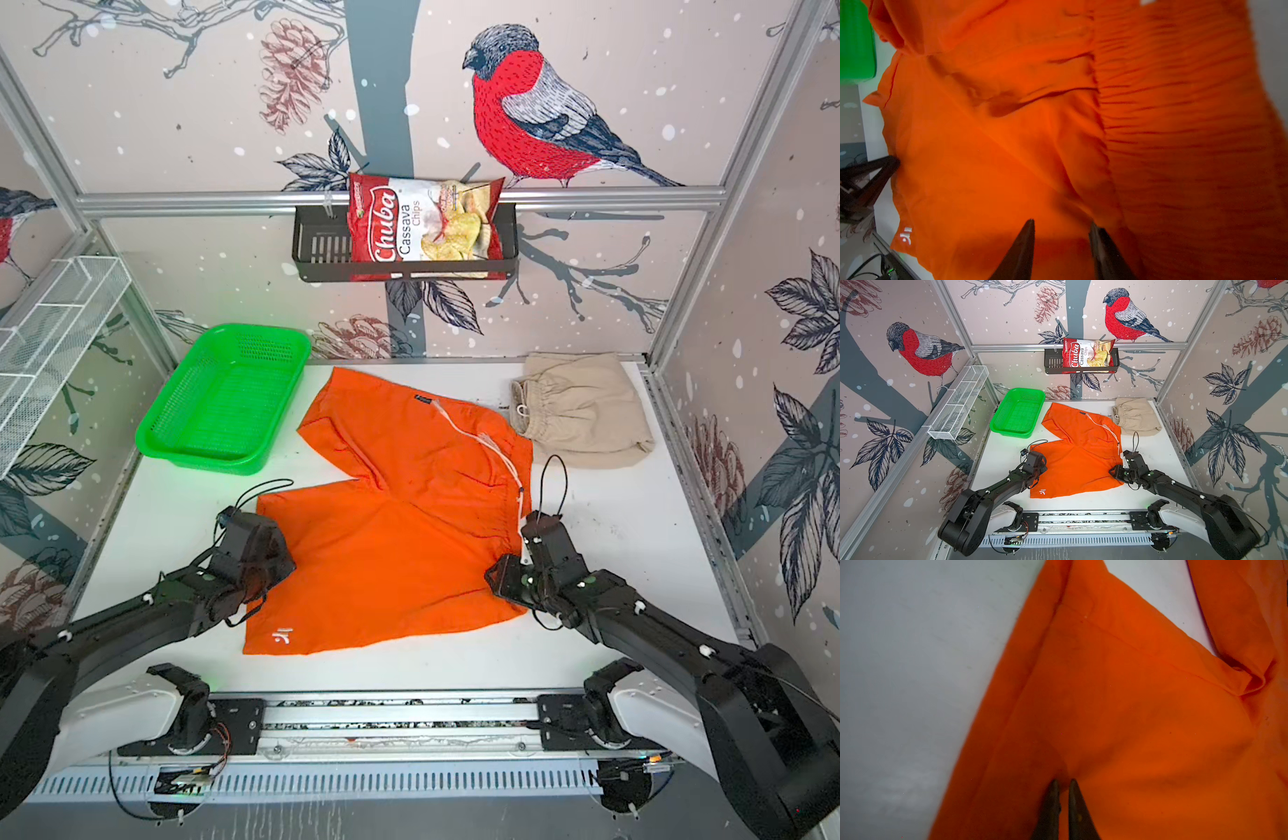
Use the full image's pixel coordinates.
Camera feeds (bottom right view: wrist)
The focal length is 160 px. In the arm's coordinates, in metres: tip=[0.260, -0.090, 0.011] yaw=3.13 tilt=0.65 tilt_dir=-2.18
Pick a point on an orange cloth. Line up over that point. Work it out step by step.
Orange cloth: pixel (1130, 717)
Where the gripper would land: (1061, 787)
Error right in the picture ≈ 0.052 m
Error up in the picture ≈ 0.038 m
Picture right, in the arm's axes = (cos(yaw), sin(yaw)) = (cos(3.13), sin(3.13)) = (-1.000, 0.012)
Picture up, in the arm's axes = (-sin(yaw), cos(yaw)) = (-0.012, -1.000)
Move = error right · picture right + error up · picture up = 0.052 · (-1.000, 0.012) + 0.038 · (-0.012, -1.000) = (-0.052, -0.037) m
Goal = tip + move = (0.260, -0.090) + (-0.052, -0.037) = (0.208, -0.127) m
Distance to move = √((-0.052)² + (-0.037)²) = 0.064 m
Lined up already (within 0.02 m)? 0.064 ≥ 0.02, so no
